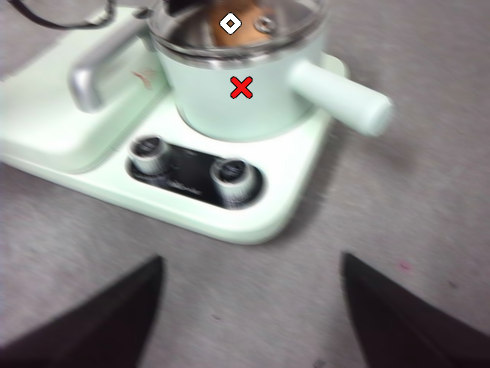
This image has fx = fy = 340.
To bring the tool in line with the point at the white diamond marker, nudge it left.
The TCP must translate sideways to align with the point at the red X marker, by 8 mm to the left.
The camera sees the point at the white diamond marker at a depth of 312 mm.
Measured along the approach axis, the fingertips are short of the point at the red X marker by 188 mm.
